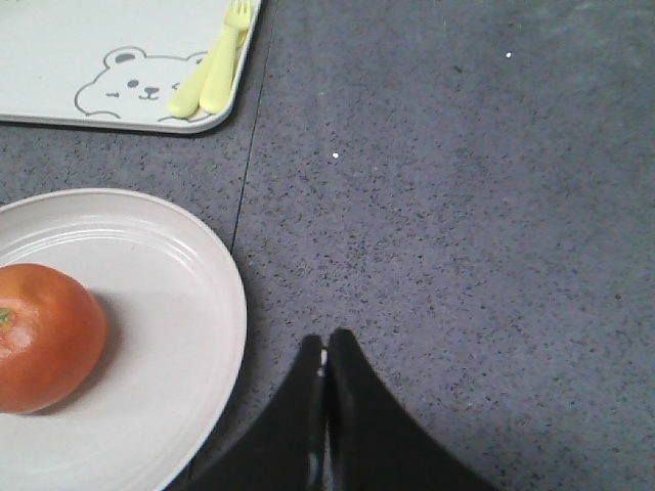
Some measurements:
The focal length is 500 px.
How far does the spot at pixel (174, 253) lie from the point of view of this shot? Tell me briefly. Maybe 31.2 cm.
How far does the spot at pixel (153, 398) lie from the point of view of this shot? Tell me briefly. Maybe 26.6 cm.
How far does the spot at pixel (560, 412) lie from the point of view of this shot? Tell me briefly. Maybe 26.7 cm.
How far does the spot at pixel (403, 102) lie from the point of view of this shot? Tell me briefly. Maybe 41.6 cm.
